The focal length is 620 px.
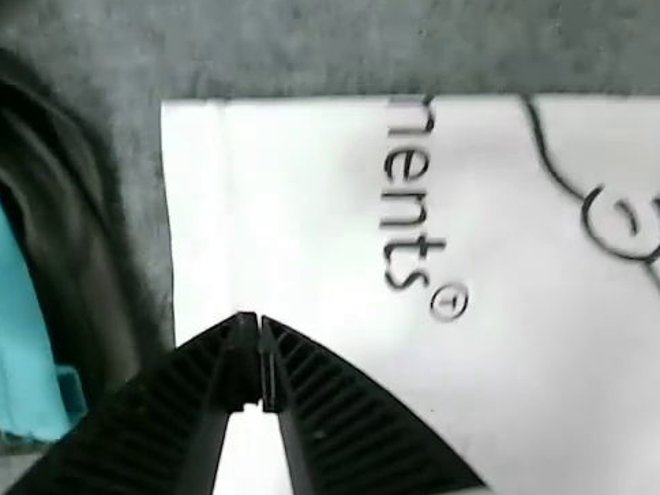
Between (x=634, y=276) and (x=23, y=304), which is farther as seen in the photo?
(x=634, y=276)

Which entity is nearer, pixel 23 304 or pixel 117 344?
pixel 23 304

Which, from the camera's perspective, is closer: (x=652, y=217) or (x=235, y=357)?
(x=235, y=357)

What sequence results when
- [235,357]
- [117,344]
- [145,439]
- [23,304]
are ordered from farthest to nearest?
[117,344]
[23,304]
[235,357]
[145,439]

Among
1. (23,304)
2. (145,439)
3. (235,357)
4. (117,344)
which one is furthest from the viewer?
(117,344)

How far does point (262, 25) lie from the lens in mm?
172

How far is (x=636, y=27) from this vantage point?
0.177 m

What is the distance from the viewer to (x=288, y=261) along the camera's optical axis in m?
0.181

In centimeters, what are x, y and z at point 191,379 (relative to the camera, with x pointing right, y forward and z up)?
(-2.4, 10.8, -2.3)

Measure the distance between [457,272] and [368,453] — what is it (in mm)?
103

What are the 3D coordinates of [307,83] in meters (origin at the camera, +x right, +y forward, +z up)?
(-0.006, 0.174, 0.046)

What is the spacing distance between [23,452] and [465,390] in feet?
0.420

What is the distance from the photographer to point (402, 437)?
0.309 feet

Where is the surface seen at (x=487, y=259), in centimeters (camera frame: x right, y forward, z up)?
(4.6, 18.7, -0.4)

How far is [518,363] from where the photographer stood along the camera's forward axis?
193 mm

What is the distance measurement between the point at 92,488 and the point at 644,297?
0.168 m

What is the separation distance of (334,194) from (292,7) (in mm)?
54

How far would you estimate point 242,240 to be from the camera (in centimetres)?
17.9

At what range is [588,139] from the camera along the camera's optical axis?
0.600 feet

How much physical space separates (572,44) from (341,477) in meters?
0.142

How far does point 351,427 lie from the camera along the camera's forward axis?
0.316 ft

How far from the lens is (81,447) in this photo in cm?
8.8
